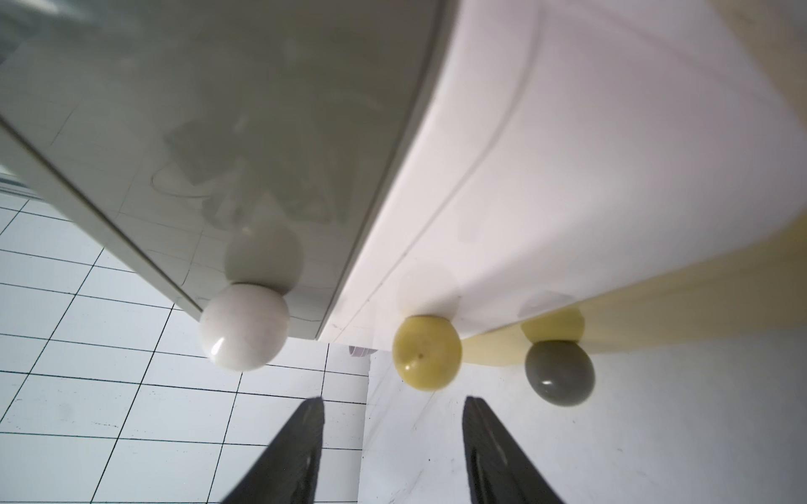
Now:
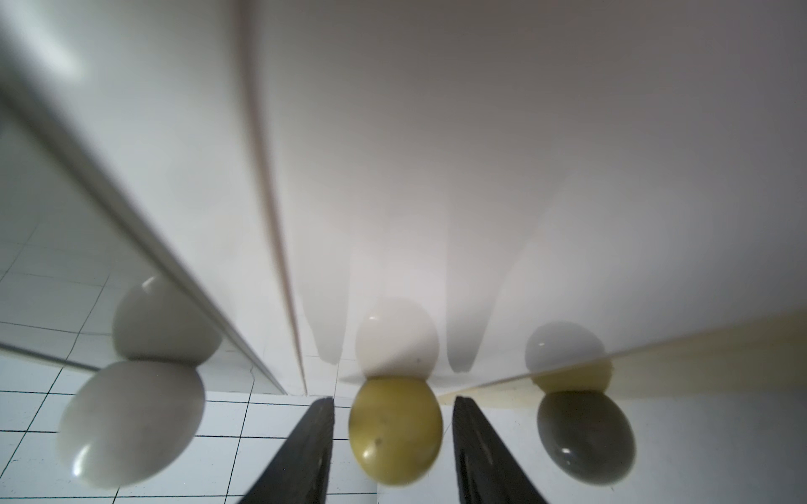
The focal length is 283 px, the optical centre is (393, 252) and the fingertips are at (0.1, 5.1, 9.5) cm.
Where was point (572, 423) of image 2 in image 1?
[551, 363]
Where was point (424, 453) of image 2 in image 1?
[450, 368]
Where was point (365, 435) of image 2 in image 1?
[409, 352]
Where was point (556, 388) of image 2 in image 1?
[541, 338]
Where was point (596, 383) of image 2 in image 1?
[571, 335]
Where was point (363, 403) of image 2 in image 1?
[408, 330]
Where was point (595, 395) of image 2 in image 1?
[570, 344]
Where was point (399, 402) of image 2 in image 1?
[435, 331]
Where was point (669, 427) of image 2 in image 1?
[620, 372]
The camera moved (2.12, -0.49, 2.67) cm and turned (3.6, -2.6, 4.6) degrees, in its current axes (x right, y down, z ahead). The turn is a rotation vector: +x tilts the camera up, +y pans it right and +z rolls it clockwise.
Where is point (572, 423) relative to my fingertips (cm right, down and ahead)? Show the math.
Match in image 1: (551, 363)
Lens distortion: small
Corrected for the turn = (551, 363) rotated by (-3.6, 2.6, -4.6) degrees = (582, 373)
Shift in y = 373 - 423 = -50 px
Pixels from centre = 373 - 252 = 121 px
Depth = (focal length * move down - pixels from centre * move ahead) / shift = (283 * (-0.49) - 121 * 2.67) / (-50) = (-138.67 - 323.07) / (-50) = -461.74 / (-50) = 9.2 cm
Right of the camera ≈ 5.9 cm
Down from the camera ≈ 5.2 cm
From the fingertips = (right, down, depth) - fingertips = (5.9, 5.2, 9.2) - (0.1, 5.1, 9.5) = (5.8, 0.1, -0.3) cm
Would the fingertips close on that exact spot? no
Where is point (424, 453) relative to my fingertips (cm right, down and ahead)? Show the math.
Match in image 1: (450, 368)
Lens distortion: small
Corrected for the turn = (450, 368) rotated by (-3.6, 2.6, -4.6) degrees = (476, 385)
Shift in y = 385 - 453 = -68 px
Pixels from centre = 385 - 252 = 133 px
Depth = (focal length * move down - pixels from centre * move ahead) / shift = (283 * (-0.49) - 133 * 2.67) / (-68) = (-138.67 - 355.11) / (-68) = -493.78 / (-68) = 7.3 cm
Right of the camera ≈ 0.8 cm
Down from the camera ≈ 4.8 cm
From the fingertips = (right, down, depth) - fingertips = (0.8, 4.8, 7.3) - (0.1, 5.1, 9.5) = (0.7, -0.3, -2.2) cm
Would the fingertips close on that exact spot? maybe
